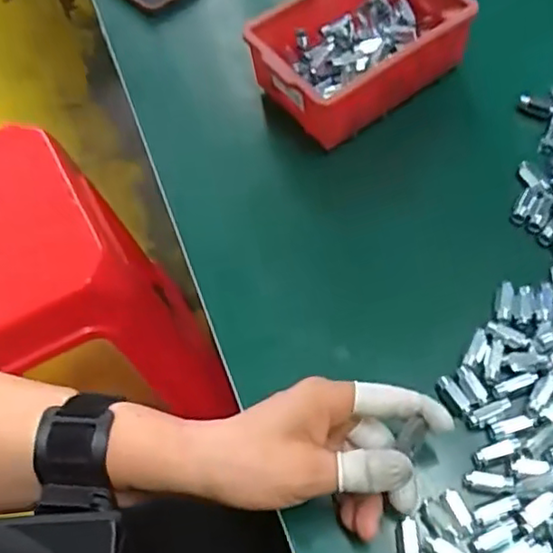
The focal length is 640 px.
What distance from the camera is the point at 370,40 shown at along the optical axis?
51.8 cm

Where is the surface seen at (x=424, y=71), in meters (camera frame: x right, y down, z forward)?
(0.114, -0.153, 0.503)

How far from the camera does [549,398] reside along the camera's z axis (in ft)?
1.19

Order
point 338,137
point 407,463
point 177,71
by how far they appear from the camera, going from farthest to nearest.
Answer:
point 177,71, point 338,137, point 407,463

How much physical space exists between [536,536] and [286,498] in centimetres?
14.1

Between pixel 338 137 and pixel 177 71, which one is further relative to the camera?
pixel 177 71

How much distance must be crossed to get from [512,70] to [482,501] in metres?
0.49

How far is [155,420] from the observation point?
333 mm

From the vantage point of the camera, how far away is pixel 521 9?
0.66 m

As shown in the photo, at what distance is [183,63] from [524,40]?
33.9 centimetres

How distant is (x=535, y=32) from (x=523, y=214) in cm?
30.5

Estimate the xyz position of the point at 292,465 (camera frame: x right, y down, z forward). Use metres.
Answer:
(0.008, 0.092, 0.301)

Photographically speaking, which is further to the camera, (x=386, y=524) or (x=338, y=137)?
(x=338, y=137)

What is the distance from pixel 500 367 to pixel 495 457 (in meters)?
0.06

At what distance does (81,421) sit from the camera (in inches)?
12.75

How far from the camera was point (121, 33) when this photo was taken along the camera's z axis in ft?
2.14

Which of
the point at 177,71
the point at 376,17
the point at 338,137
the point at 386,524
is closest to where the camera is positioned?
the point at 386,524

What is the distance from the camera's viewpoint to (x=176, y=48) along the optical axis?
25.02 inches

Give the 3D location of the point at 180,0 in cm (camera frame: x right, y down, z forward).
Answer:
(-8.2, -23.9, 61.2)

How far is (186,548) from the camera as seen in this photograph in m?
0.45

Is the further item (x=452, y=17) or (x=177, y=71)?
(x=177, y=71)

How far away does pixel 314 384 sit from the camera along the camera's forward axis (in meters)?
0.33

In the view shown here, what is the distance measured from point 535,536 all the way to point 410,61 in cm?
33.3
